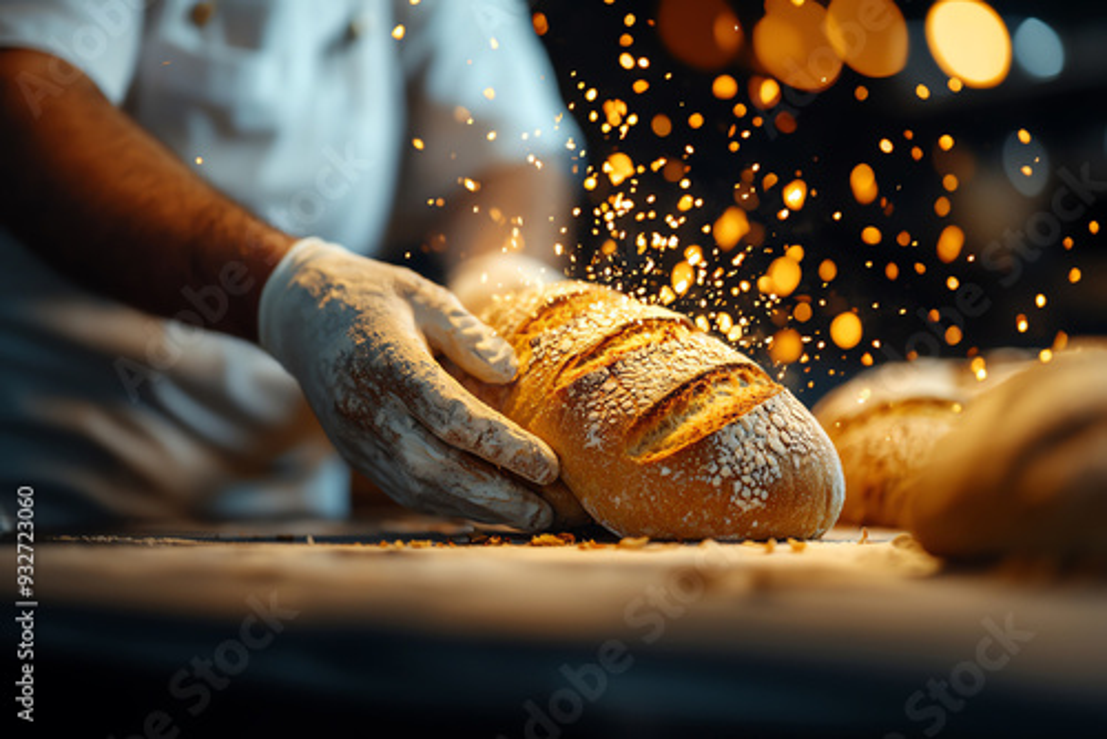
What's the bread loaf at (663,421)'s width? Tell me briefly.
I'd put it at 0.110 meters.

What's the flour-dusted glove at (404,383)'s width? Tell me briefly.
I'd put it at 0.099 meters.

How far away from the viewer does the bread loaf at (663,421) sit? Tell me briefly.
It's roughly 0.638 meters from the lens.

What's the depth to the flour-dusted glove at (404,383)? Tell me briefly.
About 0.631 meters from the camera.

